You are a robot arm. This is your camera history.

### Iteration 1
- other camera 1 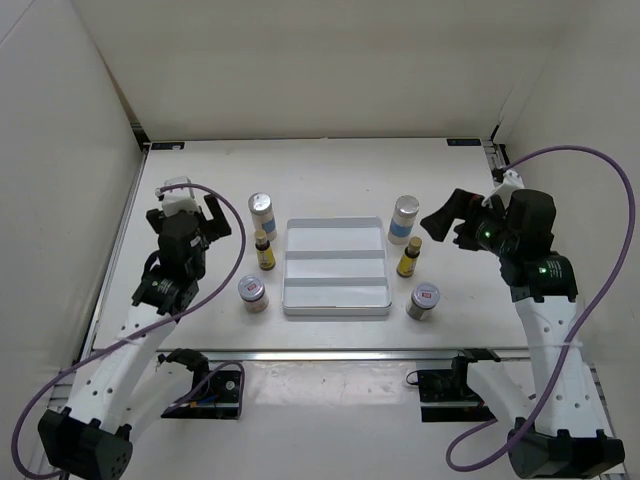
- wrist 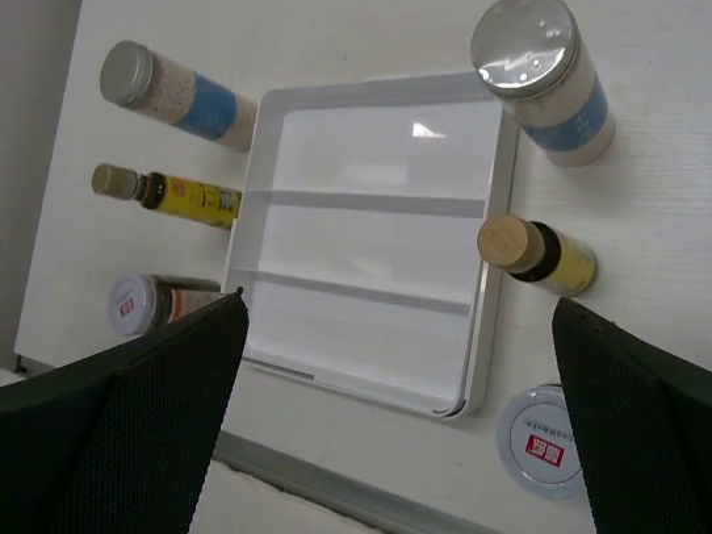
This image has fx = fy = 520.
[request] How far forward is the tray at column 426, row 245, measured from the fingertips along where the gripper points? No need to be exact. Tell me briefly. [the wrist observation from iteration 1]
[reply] About 8 in.

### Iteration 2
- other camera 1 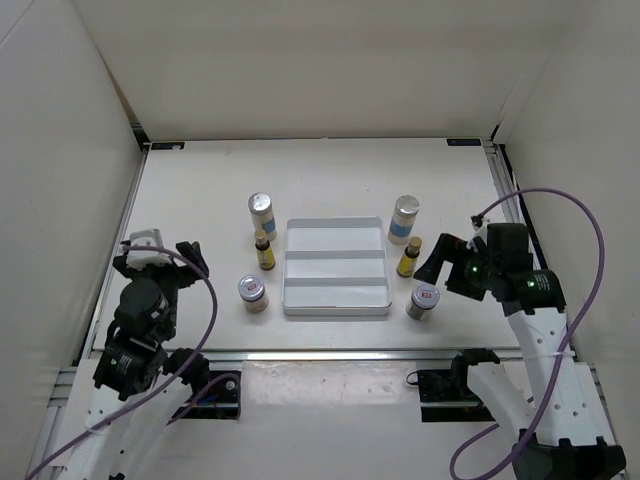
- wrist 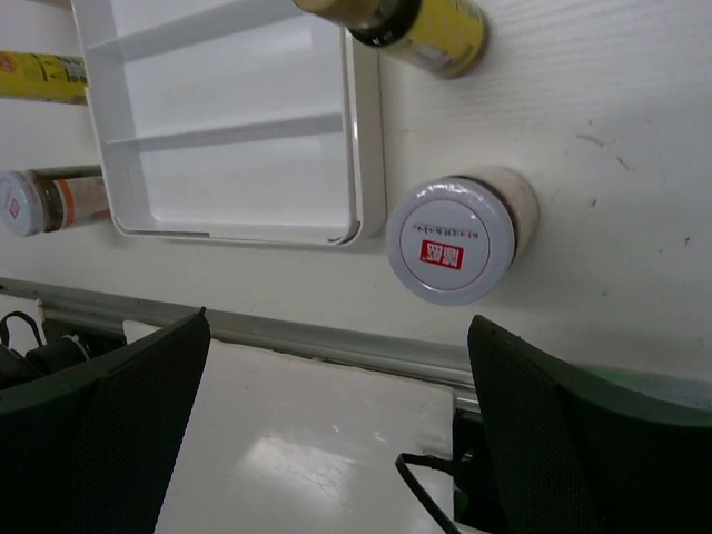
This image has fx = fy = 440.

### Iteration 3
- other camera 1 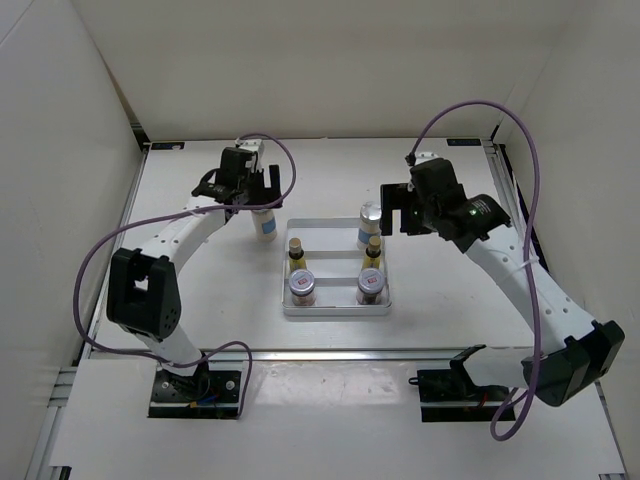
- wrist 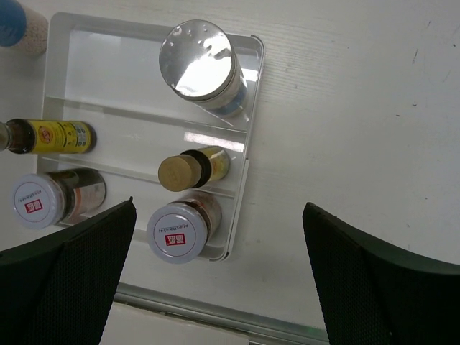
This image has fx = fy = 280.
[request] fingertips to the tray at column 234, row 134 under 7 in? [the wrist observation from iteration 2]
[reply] no
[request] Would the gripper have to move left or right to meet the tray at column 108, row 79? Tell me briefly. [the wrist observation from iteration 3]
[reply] Left, that's it.
